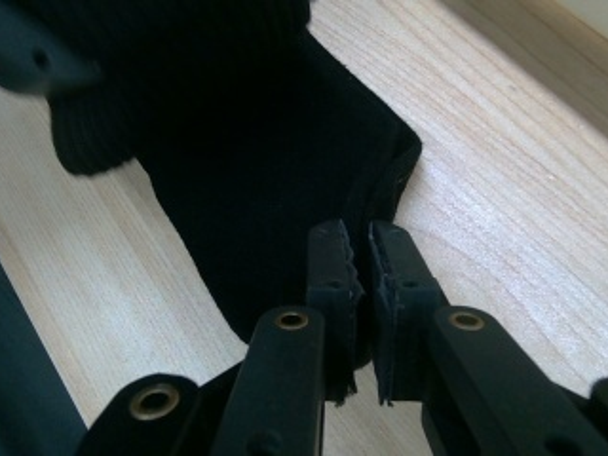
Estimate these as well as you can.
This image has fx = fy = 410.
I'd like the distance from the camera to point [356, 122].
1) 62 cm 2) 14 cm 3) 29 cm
2)
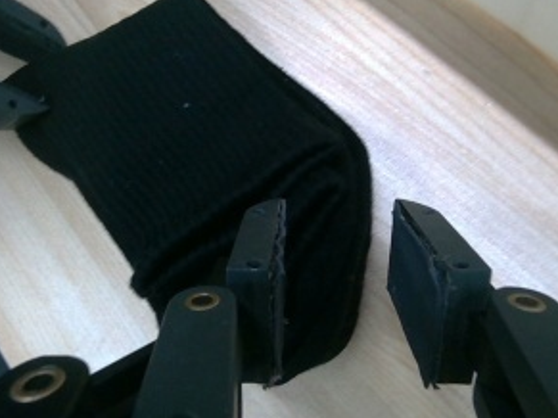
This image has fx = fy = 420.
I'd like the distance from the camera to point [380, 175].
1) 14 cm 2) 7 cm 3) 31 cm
1)
